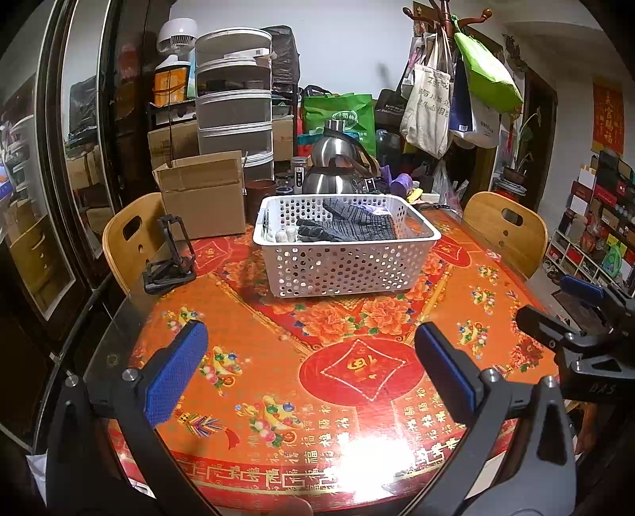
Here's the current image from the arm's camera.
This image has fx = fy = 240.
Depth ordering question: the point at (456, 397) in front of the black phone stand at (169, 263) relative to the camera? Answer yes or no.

yes

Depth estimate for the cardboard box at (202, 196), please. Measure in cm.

53.5cm

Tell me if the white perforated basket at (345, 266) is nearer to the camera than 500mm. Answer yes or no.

yes

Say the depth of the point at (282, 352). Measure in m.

0.331m

